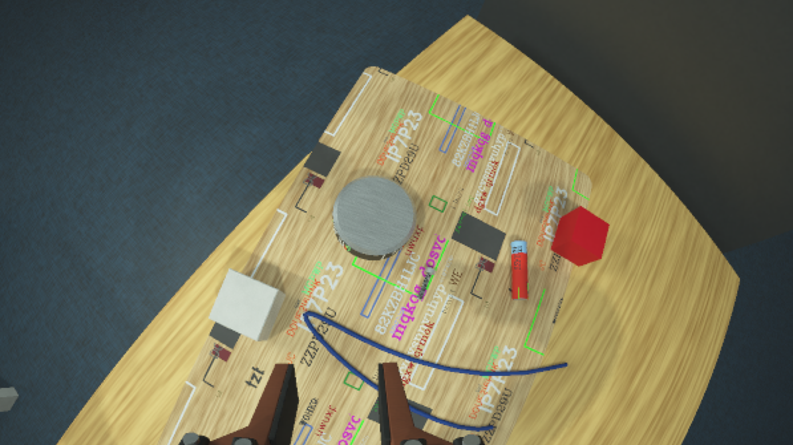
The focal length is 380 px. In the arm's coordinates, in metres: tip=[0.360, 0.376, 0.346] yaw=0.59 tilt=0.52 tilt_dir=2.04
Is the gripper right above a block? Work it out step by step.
Block: pixel (247, 306)
Going straight down, the gripper lands at: (337, 350)
Error right in the image ≈ -0.080 m
Error up in the image ≈ 0.042 m
Image right, in the arm's axes = (cos(yaw), sin(yaw)) = (cos(0.59), sin(0.59)) = (0.831, 0.556)
Image up, in the arm's axes = (-sin(yaw), cos(yaw)) = (-0.556, 0.831)
Move = error right × image right + error up × image up = -0.080 × (0.831, 0.556) + 0.042 × (-0.556, 0.831) = (-0.090, -0.010) m
Target = tip + move = (0.360, 0.376) + (-0.090, -0.010) = (0.270, 0.366) m
Length of the move = √((-0.090)² + (-0.010)²) = 0.091 m
Lined up (within 0.02 m)? 0.091 ≥ 0.02, so no
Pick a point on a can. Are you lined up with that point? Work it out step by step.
Can: pixel (373, 217)
Going straight down, the gripper lands at: (337, 350)
Error right in the image ≈ 0.038 m
Error up in the image ≈ 0.131 m
Image right, in the arm's axes = (cos(yaw), sin(yaw)) = (cos(0.59), sin(0.59)) = (0.831, 0.556)
Image up, in the arm's axes = (-sin(yaw), cos(yaw)) = (-0.556, 0.831)
Move = error right × image right + error up × image up = 0.038 × (0.831, 0.556) + 0.131 × (-0.556, 0.831) = (-0.041, 0.130) m
Target = tip + move = (0.360, 0.376) + (-0.041, 0.130) = (0.319, 0.506) m
Length of the move = √((-0.041)² + 0.130²) = 0.136 m
Lined up (within 0.02 m)? 0.136 ≥ 0.02, so no
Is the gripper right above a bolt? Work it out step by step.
Bolt: pixel (427, 279)
Going straight down, the gripper lands at: (337, 350)
Error right in the image ≈ 0.096 m
Error up in the image ≈ 0.071 m
Image right, in the arm's axes = (cos(yaw), sin(yaw)) = (cos(0.59), sin(0.59)) = (0.831, 0.556)
Image up, in the arm's axes = (-sin(yaw), cos(yaw)) = (-0.556, 0.831)
Move = error right × image right + error up × image up = 0.096 × (0.831, 0.556) + 0.071 × (-0.556, 0.831) = (0.040, 0.112) m
Target = tip + move = (0.360, 0.376) + (0.040, 0.112) = (0.400, 0.488) m
Length of the move = √(0.040² + 0.112²) = 0.119 m
Lined up (within 0.02 m)? 0.119 ≥ 0.02, so no
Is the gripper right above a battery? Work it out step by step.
Battery: pixel (520, 270)
Going straight down, the gripper lands at: (337, 350)
Error right in the image ≈ 0.200 m
Error up in the image ≈ 0.076 m
Image right, in the arm's axes = (cos(yaw), sin(yaw)) = (cos(0.59), sin(0.59)) = (0.831, 0.556)
Image up, in the arm's axes = (-sin(yaw), cos(yaw)) = (-0.556, 0.831)
Move = error right × image right + error up × image up = 0.200 × (0.831, 0.556) + 0.076 × (-0.556, 0.831) = (0.124, 0.174) m
Target = tip + move = (0.360, 0.376) + (0.124, 0.174) = (0.484, 0.550) m
Length of the move = √(0.124² + 0.174²) = 0.214 m
Lined up (within 0.02 m)? 0.214 ≥ 0.02, so no
